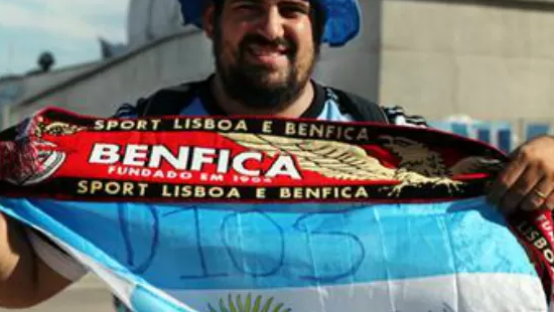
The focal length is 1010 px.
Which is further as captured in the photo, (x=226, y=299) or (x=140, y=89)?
(x=140, y=89)

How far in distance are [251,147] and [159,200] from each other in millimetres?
282

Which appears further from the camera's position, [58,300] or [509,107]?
[509,107]

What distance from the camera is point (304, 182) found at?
2.61m

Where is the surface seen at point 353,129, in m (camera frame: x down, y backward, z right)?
(-0.07, -2.73, 0.21)

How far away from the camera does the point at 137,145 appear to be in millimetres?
2656

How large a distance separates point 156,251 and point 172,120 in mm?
364

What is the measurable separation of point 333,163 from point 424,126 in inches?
12.6

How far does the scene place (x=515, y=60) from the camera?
24.1m

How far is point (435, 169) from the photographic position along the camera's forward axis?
8.89 ft

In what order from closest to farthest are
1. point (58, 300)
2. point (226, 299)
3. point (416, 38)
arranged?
point (226, 299), point (58, 300), point (416, 38)

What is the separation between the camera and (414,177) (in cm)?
267

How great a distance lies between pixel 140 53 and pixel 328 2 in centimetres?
3431

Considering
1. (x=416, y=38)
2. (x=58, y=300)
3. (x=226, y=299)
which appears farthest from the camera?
(x=416, y=38)

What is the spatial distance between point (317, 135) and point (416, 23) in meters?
21.0

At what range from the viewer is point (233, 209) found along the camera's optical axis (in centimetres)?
257

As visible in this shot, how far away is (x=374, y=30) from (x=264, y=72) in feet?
68.1

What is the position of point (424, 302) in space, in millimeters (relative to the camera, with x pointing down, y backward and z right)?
(367, -2548, 370)

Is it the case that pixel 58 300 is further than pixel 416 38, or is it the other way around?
pixel 416 38

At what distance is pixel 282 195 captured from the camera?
2585 mm

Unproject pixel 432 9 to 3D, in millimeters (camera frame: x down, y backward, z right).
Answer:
(-3401, -23380, 3611)

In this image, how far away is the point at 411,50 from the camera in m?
23.2

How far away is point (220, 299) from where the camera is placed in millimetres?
2511
